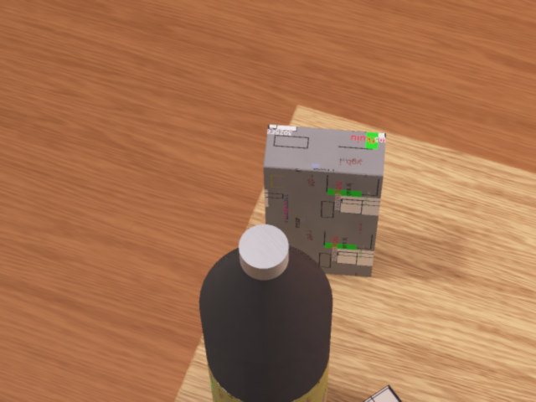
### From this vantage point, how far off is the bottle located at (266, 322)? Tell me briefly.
The z-distance from the camera to the bottle located at (266, 322) is 80.3 cm.

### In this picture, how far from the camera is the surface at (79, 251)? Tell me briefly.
The z-distance from the camera to the surface at (79, 251) is 213.2 cm.

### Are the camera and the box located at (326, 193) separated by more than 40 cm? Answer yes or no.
yes

